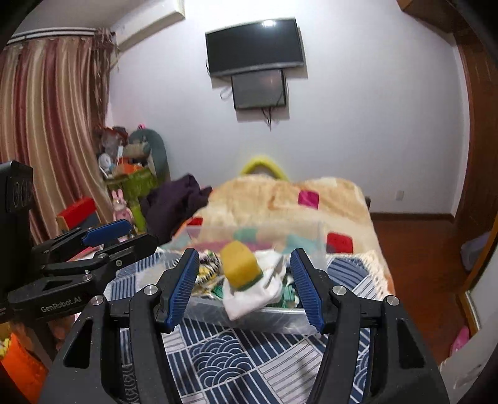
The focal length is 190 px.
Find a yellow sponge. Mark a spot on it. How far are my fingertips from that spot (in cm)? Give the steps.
Where the fingertips would meet: at (244, 259), depth ≈ 12.9 cm
Yellow sponge: at (240, 264), depth ≈ 19.6 cm
Forward = object depth - fingertip depth = 19.6 - 12.9 = 6.7 cm
Right of the fingertips ≈ -0.4 cm
Down from the fingertips ≈ 2.5 cm
Straight-line distance = sqrt(forward^2 + right^2 + down^2) = sqrt(6.7^2 + (-0.4)^2 + 2.5^2) = 7.2 cm
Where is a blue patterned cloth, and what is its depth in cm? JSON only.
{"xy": [237, 351], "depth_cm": 19.8}
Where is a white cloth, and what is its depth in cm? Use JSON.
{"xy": [254, 295], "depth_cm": 18.6}
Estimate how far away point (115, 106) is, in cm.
164.2
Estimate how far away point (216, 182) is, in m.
1.75
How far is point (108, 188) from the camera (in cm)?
151.7
